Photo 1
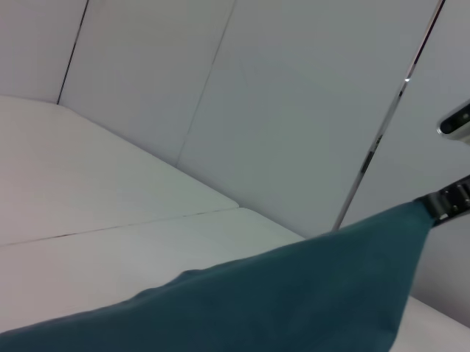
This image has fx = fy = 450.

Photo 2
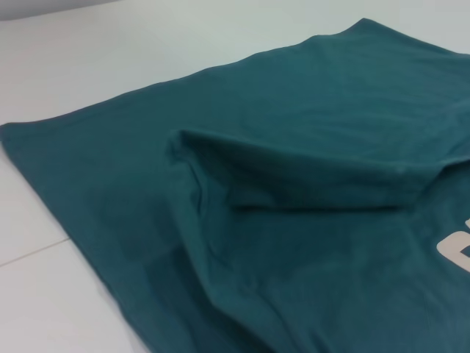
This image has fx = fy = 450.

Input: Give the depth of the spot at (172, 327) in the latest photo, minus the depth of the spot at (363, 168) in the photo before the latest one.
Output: -56.1 cm
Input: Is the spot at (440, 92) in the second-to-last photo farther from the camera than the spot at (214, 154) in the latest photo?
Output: yes
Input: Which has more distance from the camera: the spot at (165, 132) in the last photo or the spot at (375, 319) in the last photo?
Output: the spot at (165, 132) in the last photo
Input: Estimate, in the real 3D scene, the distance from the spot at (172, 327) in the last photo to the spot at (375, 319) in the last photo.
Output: about 11.4 cm
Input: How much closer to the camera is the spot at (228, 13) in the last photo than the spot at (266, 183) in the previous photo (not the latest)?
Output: 15.7 cm
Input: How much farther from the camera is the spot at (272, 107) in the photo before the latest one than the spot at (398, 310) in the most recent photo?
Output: 62.7 cm
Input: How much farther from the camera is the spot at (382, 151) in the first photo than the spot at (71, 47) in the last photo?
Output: 16.9 cm
